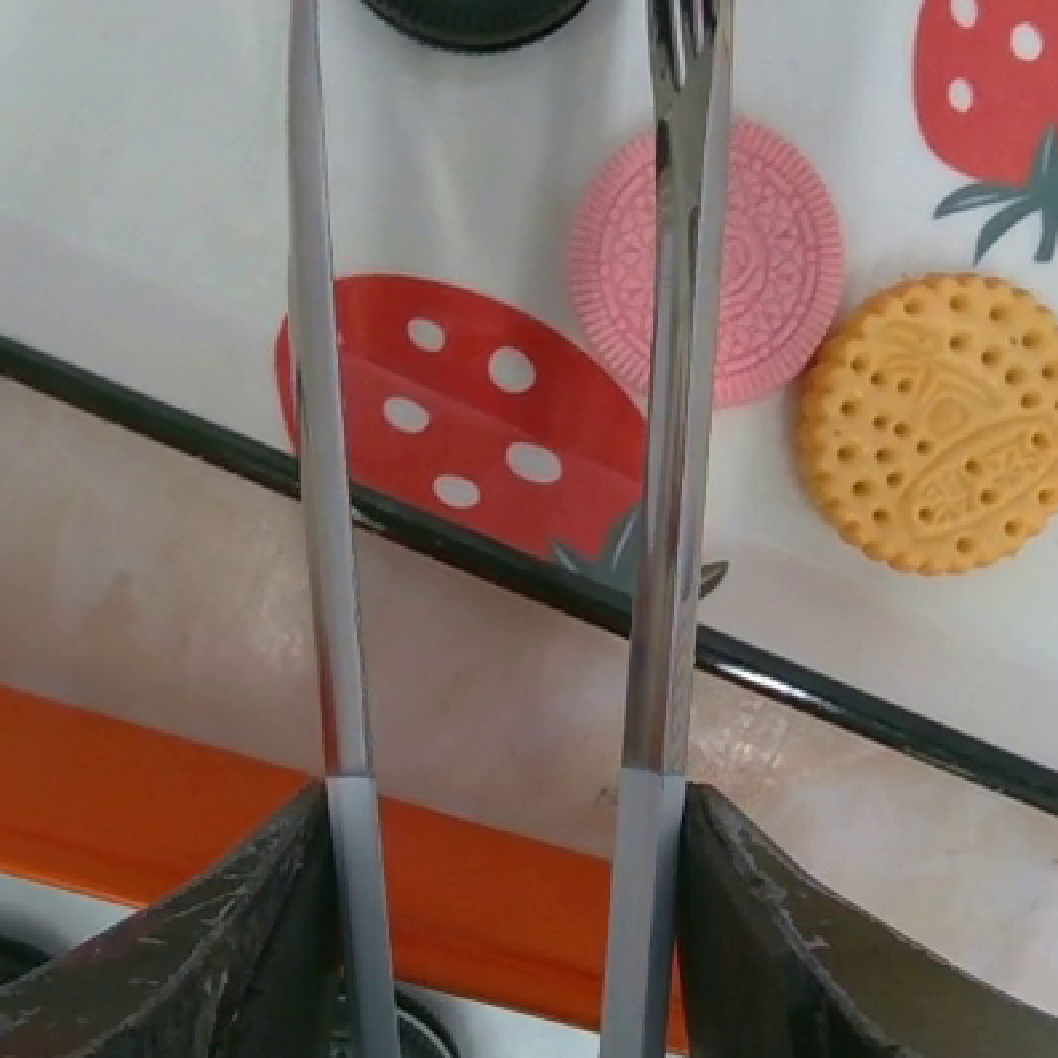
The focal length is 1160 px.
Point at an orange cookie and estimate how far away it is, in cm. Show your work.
Location: (947, 393)
Opposite edges: (840, 529), (1054, 314)
Apparent size = √((1054 − 840)² + (529 − 314)²) = 303 px
Real size ≈ 4.8 cm
Distance = focal length × real size / apparent size = 1160 × 4.8 / 303 = 18.4 cm
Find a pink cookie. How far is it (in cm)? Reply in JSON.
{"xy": [782, 227], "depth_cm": 18.5}
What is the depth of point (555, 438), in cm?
19.1
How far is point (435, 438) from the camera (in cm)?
18.7
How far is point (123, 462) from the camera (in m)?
0.190
